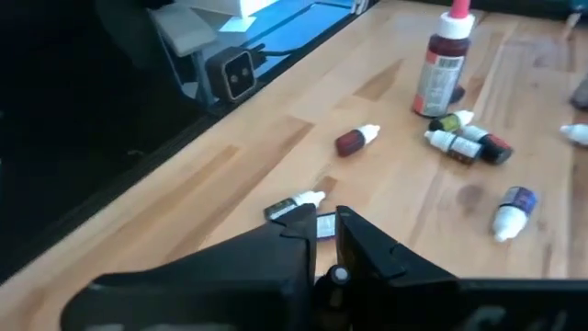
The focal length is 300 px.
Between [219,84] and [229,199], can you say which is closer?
[229,199]

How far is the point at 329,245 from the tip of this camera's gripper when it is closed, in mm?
108

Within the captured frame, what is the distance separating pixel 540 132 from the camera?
0.284 metres

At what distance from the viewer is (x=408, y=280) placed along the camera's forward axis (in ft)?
0.186

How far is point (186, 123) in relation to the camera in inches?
12.39

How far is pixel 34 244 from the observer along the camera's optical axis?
220mm

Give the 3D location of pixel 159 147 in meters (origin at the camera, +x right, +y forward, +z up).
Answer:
(-0.137, 0.289, 0.019)

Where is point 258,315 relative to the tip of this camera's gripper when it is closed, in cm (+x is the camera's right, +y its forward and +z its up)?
(-1.6, -7.3, 0.0)

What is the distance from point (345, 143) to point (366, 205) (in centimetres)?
6.1

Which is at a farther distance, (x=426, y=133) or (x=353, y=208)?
(x=426, y=133)

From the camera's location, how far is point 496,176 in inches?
9.74

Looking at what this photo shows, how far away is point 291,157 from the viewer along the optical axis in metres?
0.274

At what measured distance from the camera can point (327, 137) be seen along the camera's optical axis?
292 mm

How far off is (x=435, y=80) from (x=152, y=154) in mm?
275

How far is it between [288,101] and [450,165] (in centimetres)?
18.0

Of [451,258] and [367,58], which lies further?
[367,58]

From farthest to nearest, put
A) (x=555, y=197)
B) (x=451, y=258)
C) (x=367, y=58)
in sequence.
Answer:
(x=367, y=58), (x=555, y=197), (x=451, y=258)

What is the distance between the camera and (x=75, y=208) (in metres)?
0.242

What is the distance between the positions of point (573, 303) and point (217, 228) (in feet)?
0.695

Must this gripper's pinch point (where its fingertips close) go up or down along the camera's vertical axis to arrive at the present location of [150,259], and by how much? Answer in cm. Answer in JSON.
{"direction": "down", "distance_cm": 4.6}

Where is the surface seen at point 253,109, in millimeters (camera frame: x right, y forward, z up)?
(-52, 328, 63)

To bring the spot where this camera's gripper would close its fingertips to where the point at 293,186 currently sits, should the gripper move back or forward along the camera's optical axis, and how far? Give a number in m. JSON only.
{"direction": "forward", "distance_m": 0.140}

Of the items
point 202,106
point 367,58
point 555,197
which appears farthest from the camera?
point 367,58

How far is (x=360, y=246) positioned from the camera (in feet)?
0.240

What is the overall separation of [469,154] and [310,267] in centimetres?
23.0

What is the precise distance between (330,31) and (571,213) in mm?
387

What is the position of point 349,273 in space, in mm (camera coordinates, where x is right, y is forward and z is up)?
(13, 81, -29)
